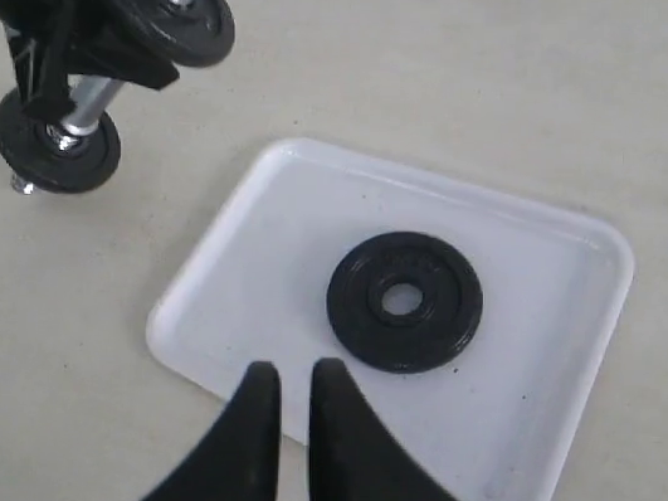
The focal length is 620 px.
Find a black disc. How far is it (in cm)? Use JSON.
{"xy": [415, 339], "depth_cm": 35.8}
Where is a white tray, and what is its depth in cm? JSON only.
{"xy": [488, 422], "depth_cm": 33.7}
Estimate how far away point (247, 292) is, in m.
0.421
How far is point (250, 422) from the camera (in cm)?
9.3
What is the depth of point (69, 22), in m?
0.326
